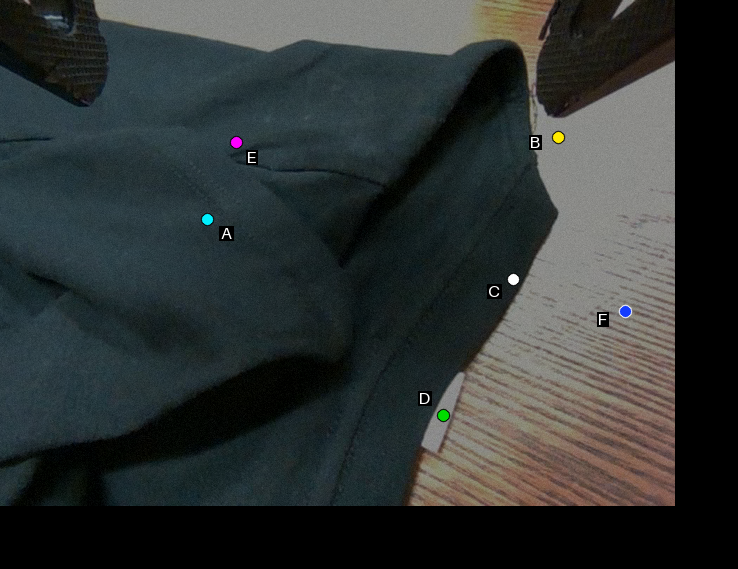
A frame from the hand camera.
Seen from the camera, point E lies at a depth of 185 mm.
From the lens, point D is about 141 mm away.
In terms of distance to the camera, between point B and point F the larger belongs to point B.
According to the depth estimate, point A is 164 mm from the camera.
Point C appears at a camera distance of 162 mm.
